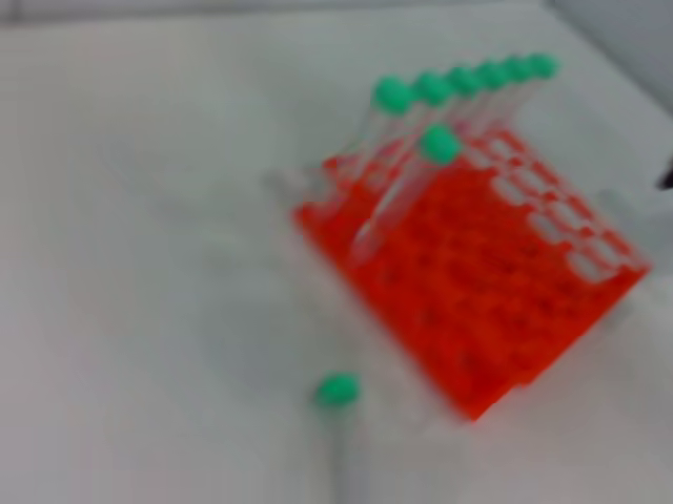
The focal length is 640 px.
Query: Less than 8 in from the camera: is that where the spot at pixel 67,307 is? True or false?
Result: False
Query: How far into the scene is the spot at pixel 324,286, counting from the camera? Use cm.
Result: 39.4 cm
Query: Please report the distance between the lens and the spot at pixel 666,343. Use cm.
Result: 52.8 cm
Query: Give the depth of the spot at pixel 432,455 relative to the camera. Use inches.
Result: 14.0 in
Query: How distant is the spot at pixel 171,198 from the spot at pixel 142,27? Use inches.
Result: 6.5 in
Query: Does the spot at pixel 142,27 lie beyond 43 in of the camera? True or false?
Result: False
